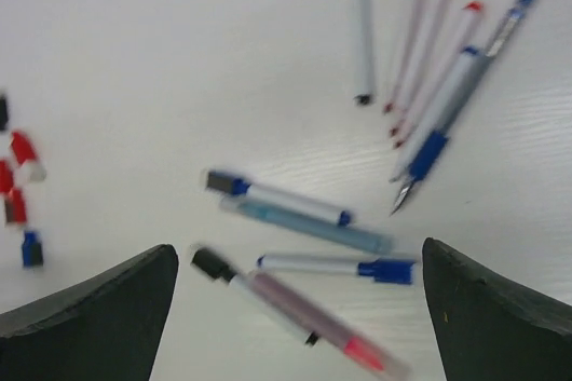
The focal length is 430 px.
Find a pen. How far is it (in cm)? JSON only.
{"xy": [436, 141], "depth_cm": 23.3}
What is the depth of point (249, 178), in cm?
29.1
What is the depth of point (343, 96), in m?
0.260
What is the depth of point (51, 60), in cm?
36.4
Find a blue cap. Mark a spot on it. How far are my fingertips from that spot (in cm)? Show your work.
Where the fingertips would meet: pixel (297, 251), depth ≈ 14.9 cm
Blue cap: pixel (386, 271), depth ≈ 24.5 cm
Ahead = object depth - fingertip depth = 24.5 - 14.9 = 9.6 cm
Right of the fingertips ≈ 4.8 cm
Down from the fingertips ≈ 2.4 cm
Straight-line distance = √(ahead² + right² + down²) = √(9.6² + 4.8² + 2.4²) = 11.0 cm
